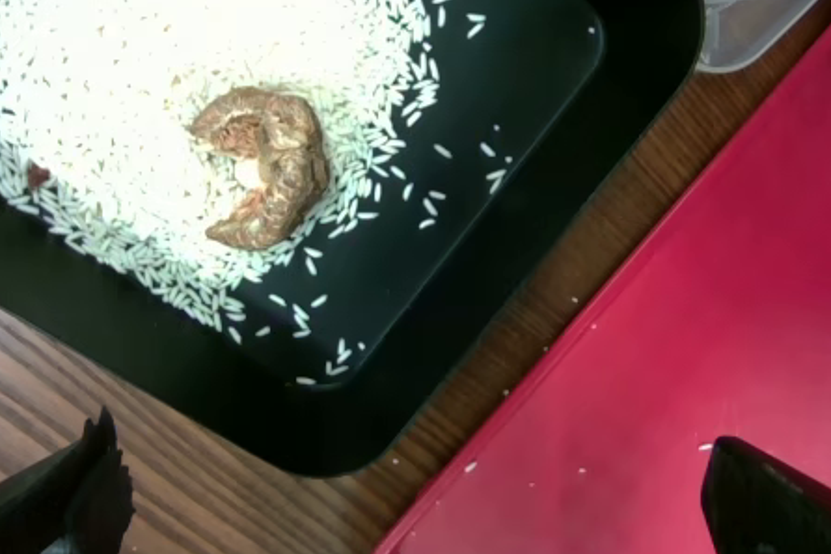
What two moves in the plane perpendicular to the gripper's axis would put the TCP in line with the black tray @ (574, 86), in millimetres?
Right 55 mm / up 33 mm
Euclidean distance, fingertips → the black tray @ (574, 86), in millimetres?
156 mm
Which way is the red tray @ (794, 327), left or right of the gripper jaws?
Right
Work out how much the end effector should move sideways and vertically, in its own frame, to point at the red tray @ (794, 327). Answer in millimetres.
Right 158 mm / down 64 mm
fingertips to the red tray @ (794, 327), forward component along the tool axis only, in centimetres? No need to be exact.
14 cm
